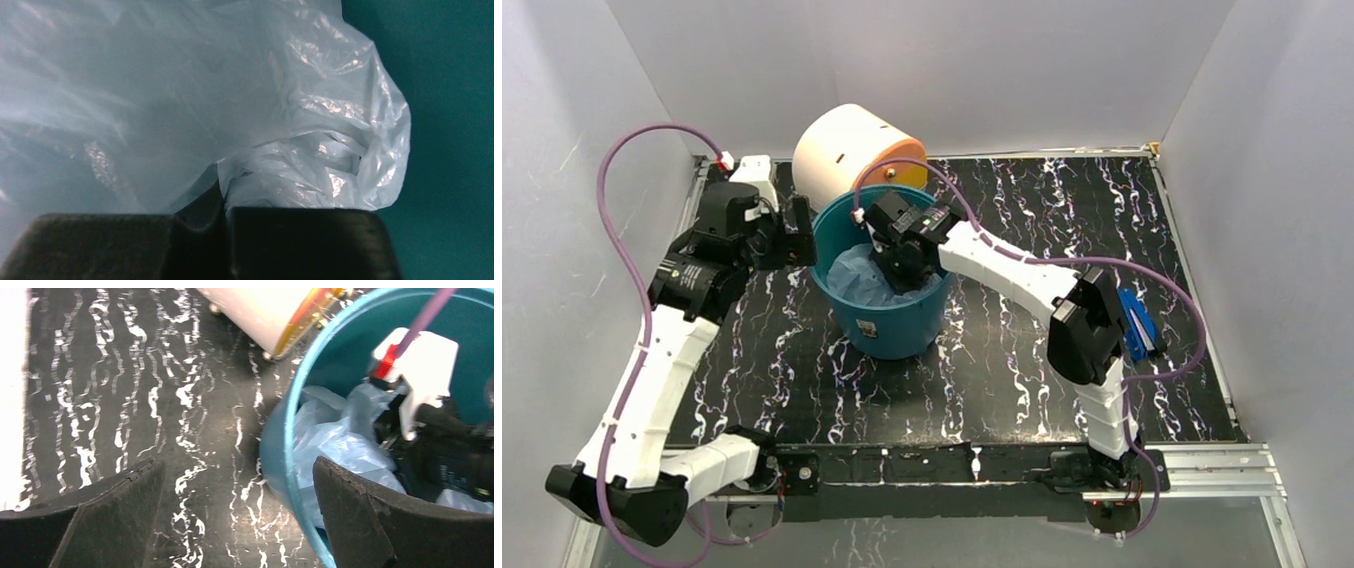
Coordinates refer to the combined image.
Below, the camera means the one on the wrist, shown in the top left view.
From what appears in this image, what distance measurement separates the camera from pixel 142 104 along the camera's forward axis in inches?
7.73

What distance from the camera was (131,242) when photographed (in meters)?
0.031

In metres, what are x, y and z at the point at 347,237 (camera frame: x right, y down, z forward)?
(0.013, 0.012, 0.032)

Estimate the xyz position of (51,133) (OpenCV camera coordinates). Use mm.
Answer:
(-166, -8, 211)

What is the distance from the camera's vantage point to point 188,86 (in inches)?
7.38

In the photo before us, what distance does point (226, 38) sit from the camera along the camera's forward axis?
17.7 cm

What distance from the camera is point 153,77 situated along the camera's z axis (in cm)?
19.3

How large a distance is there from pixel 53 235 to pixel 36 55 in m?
0.247

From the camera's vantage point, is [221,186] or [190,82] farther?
[190,82]

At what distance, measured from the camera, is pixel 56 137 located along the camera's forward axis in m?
0.212

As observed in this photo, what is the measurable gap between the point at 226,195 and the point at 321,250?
72 millimetres

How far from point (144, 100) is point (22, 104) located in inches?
4.36

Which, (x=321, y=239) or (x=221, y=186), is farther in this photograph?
(x=221, y=186)

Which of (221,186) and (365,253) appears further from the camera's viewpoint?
(221,186)

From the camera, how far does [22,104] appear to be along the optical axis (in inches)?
8.29

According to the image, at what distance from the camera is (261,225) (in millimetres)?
32

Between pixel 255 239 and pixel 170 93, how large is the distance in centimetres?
17.7
